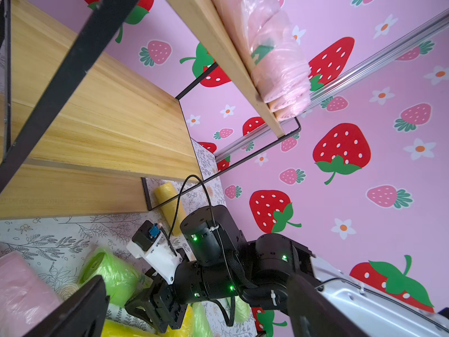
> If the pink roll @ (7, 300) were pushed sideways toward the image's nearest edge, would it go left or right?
left
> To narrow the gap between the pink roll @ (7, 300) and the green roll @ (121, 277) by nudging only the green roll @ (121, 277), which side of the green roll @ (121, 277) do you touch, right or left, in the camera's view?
right
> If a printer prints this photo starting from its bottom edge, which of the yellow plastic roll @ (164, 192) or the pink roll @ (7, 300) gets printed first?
the pink roll
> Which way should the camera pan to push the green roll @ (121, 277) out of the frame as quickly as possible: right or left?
right
